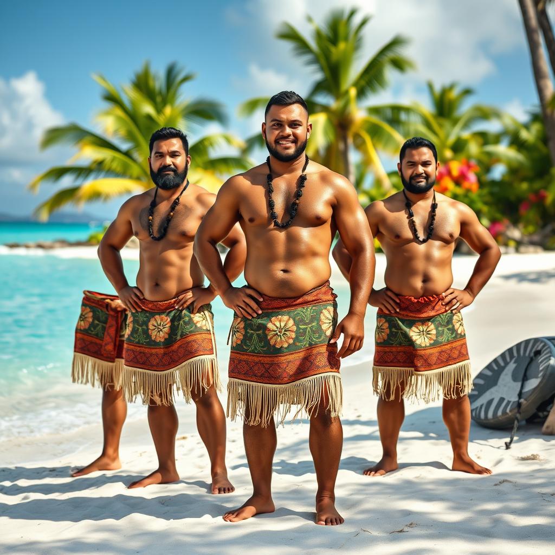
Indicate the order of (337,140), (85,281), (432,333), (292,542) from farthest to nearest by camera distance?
1. (337,140)
2. (85,281)
3. (432,333)
4. (292,542)

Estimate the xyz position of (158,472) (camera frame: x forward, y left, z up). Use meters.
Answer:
(3.92, 0.69, -1.14)

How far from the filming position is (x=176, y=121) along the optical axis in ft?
75.8

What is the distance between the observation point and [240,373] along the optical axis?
10.4 ft

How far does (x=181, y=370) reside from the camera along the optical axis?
367 cm

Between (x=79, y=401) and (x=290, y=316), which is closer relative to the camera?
(x=290, y=316)

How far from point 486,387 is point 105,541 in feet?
9.68

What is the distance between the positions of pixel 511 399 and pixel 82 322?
2865 mm

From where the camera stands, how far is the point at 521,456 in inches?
154

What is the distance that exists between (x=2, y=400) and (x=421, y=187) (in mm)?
5239

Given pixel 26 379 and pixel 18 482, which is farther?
pixel 26 379

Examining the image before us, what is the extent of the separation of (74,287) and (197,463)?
1361 cm

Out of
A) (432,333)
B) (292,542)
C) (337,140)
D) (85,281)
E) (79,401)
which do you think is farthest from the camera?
(337,140)

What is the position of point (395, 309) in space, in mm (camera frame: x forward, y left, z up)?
(3793, -666, -182)

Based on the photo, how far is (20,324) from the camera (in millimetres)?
11922

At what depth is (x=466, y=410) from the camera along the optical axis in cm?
382

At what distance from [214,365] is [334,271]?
13.5 meters

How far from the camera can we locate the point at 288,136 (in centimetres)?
307

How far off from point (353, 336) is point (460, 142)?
22.7 metres

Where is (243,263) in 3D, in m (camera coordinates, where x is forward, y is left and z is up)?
(3.88, 0.20, 0.08)

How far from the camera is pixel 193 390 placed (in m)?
3.70

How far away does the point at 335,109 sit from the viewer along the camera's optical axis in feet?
71.8

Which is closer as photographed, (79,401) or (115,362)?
(115,362)
